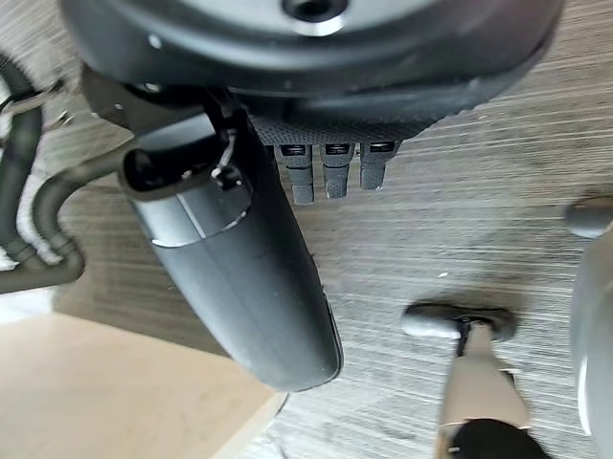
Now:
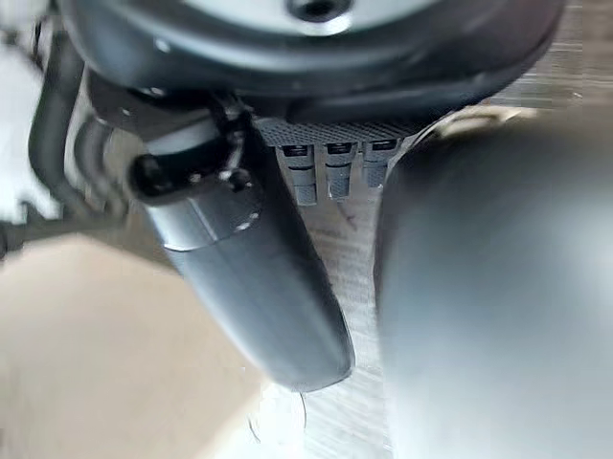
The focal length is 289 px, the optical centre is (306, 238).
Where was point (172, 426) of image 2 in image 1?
out of view
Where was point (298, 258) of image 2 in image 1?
on the gripper
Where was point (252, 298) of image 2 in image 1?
moved
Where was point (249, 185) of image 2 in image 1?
on the gripper
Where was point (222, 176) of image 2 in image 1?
moved
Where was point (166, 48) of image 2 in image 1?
on the gripper
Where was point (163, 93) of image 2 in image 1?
on the gripper
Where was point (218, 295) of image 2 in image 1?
moved
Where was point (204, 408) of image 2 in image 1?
out of view
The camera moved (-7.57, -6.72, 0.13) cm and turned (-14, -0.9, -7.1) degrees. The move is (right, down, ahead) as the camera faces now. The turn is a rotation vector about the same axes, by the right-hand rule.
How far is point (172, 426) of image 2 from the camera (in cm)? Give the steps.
Same point in image 1: out of view, so can't triangulate
Depth ≈ 45.4 cm
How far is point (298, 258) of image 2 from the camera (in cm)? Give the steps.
Same point in image 1: it moves with the camera, so can't triangulate
Depth ≈ 6.6 cm
